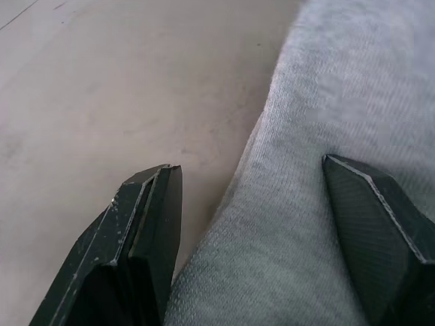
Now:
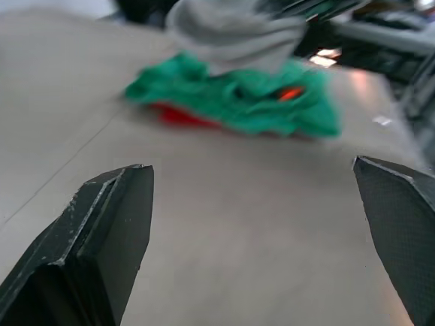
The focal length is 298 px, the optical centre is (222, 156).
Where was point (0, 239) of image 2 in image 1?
out of view
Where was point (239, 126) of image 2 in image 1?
out of view
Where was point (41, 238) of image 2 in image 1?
on the gripper
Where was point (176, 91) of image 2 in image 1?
out of view
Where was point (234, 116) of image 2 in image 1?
out of view
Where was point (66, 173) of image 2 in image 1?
out of view
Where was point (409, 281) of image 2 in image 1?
on the gripper
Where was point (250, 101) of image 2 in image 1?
out of view
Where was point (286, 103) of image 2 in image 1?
out of view
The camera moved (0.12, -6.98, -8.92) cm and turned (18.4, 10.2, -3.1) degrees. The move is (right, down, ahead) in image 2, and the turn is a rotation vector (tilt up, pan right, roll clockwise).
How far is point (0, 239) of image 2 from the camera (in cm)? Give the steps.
Same point in image 1: out of view, so can't triangulate
Estimated depth ≈ 22.9 cm
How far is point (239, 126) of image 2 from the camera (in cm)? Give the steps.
Same point in image 1: out of view, so can't triangulate
Estimated depth ≈ 34.9 cm
